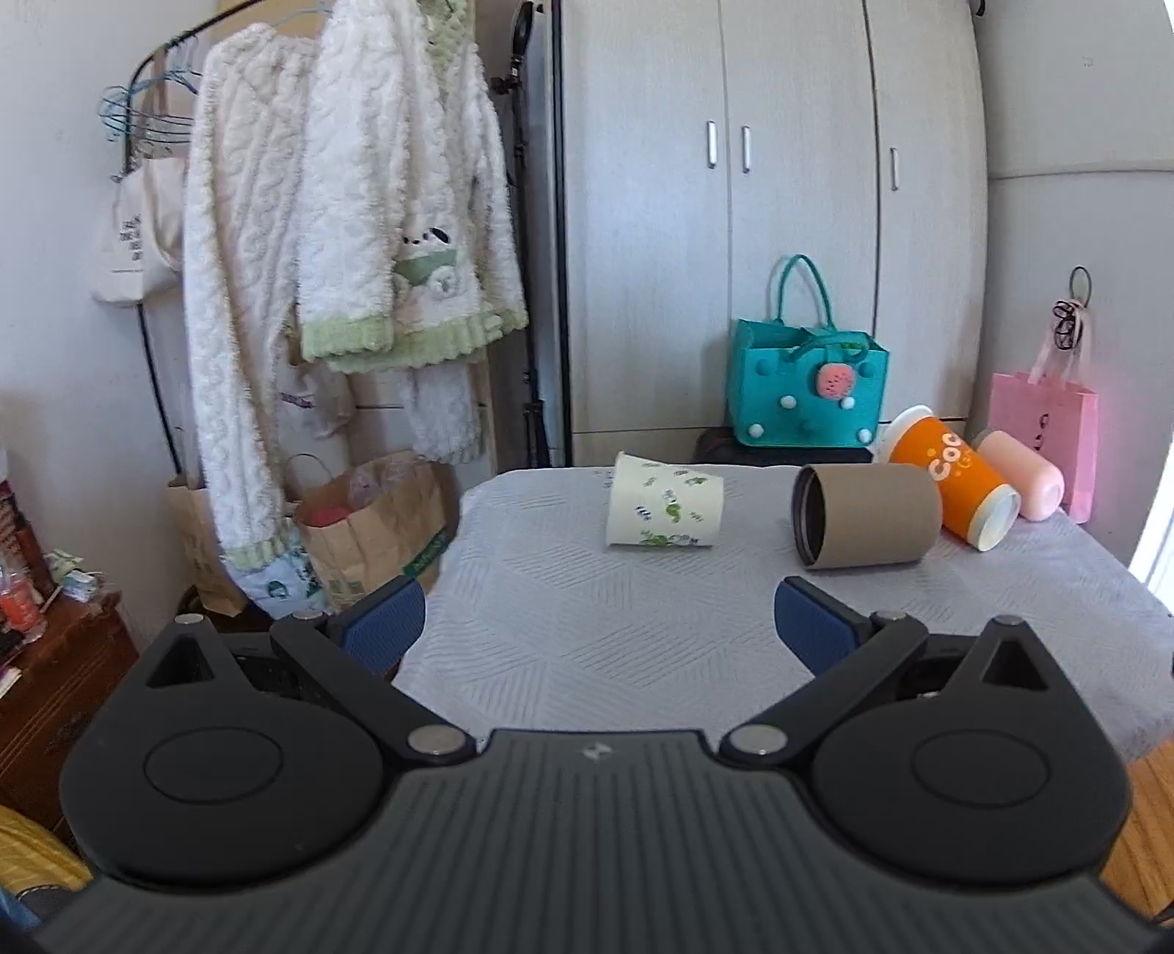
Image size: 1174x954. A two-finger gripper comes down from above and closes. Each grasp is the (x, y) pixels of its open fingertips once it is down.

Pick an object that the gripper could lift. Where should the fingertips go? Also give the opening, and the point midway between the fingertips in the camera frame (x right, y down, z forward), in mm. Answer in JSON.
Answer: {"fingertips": [[603, 515], [728, 516]], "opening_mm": 90, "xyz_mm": [52, 43, 387]}

